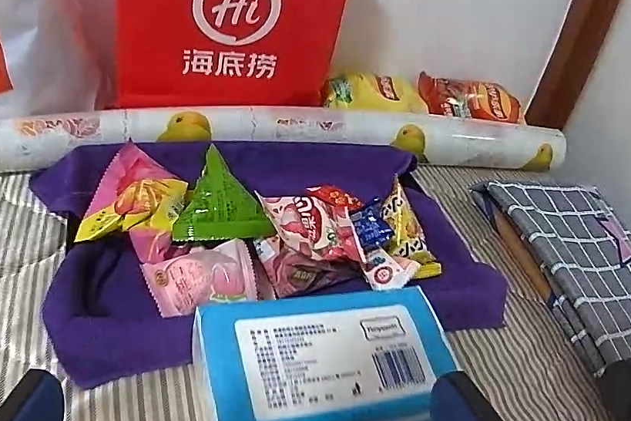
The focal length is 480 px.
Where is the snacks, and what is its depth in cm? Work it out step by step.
Pixel: (256, 232)
Opposite edges: (189, 192), (275, 231)
Apparent size = √((275 − 189)² + (231 − 192)²) = 94 px
Real size ≈ 6.8 cm
Depth = focal length × real size / apparent size = 480 × 6.8 / 94 = 34.7 cm
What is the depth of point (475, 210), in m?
0.507
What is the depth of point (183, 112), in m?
0.438
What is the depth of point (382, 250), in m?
0.355
